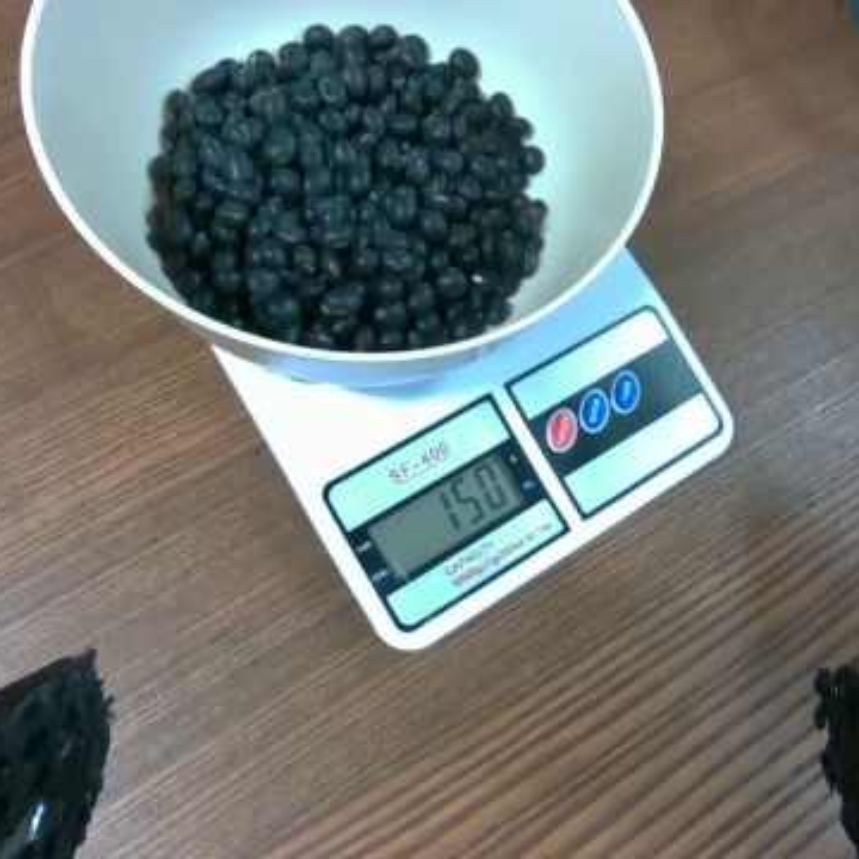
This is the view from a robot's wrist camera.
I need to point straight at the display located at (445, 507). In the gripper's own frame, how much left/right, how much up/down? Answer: left: 0.013 m, then down: 0.066 m
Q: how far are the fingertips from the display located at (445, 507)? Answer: 0.167 m
